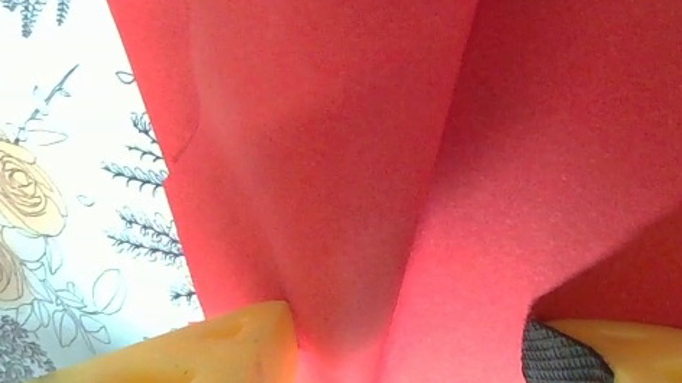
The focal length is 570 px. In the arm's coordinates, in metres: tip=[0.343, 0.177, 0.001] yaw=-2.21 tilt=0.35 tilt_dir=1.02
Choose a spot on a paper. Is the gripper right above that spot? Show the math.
Paper: pixel (465, 23)
Spot straight below the gripper: (433, 323)
Offset right in the image ≈ 0.005 m
Offset up in the image ≈ 0.052 m
Image right, in the arm's axes = (cos(yaw), sin(yaw)) = (cos(-2.21), sin(-2.21)) = (-0.597, -0.803)
Image up, in the arm's axes = (-sin(yaw), cos(yaw)) = (0.803, -0.597)
Move = offset right × image right + offset up × image up = 0.005 × (-0.597, -0.803) + 0.052 × (0.803, -0.597) = (0.039, -0.035) m
Target = tip + move = (0.343, 0.177) + (0.039, -0.035) = (0.382, 0.142) m
Length of the move = √(0.039² + (-0.035)²) = 0.052 m
Lined up (within 0.02 m)? 0.052 ≥ 0.02, so no
